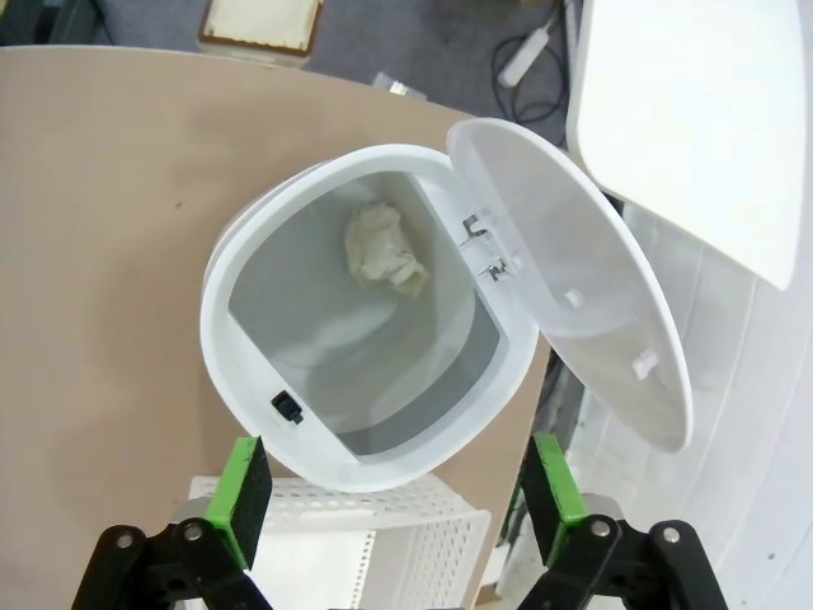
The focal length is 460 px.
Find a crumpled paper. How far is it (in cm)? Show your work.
Position in the image: (385, 248)
Endpoints: (359, 209), (398, 293)
Apparent size = √((398 − 359)² + (293 − 209)²) = 93 px
Real size ≈ 5.8 cm
Depth = focal length × real size ÷ apparent size = 460 × 5.8 ÷ 93 = 28.7 cm
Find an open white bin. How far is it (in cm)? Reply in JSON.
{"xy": [230, 319], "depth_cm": 15.7}
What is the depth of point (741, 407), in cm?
100.3
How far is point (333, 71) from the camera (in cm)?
107.5
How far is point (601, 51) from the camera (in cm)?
35.1
